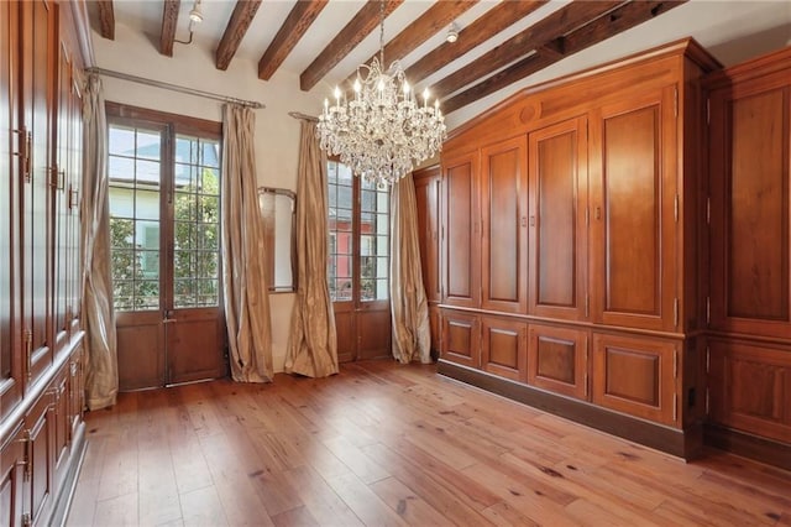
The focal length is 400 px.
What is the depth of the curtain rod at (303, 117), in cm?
483.2
